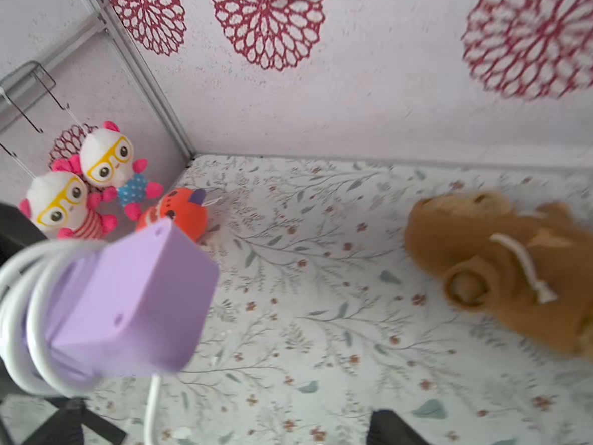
Is the brown plush toy seen at <559, 277> more remote from the camera than the spot at <512, 148>? Return a boolean. -> false
how far away is the spot at <436, 51> from the camera in this shot
Reply in plain English. -> About 52.6cm from the camera.
Is it the spot at <117, 155> or the spot at <229, 128> that's farther from the camera? Reply in plain English. -> The spot at <229, 128>.
How far does the spot at <384, 101> lie from the point of view of this shot? Reply in plain English. -> It's roughly 60.8cm from the lens.
How far back from the lens is the spot at <386, 398>? Reply in plain English. -> That's 40.4cm.
Estimate how far from the lens the spot at <54, 216> is. Reply in plain English. -> Maybe 58.5cm.
